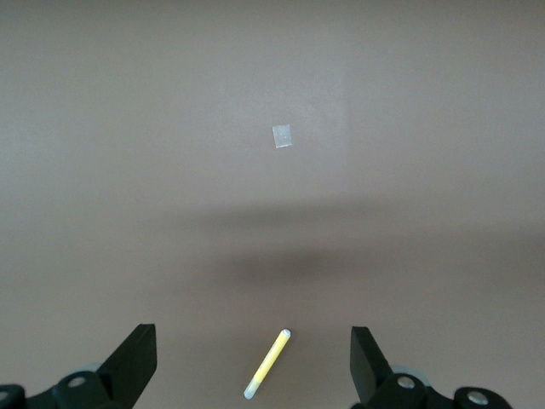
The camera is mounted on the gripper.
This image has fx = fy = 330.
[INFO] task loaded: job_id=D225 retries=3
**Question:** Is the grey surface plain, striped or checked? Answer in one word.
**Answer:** Plain

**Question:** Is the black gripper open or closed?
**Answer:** The gripper is open, with its two fingers apart.

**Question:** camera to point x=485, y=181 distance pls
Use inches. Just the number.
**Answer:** 18.3

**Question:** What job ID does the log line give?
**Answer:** D225

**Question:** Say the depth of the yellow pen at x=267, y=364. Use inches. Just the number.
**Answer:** 20.3

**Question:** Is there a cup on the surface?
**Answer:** No, there is no cup on the surface.

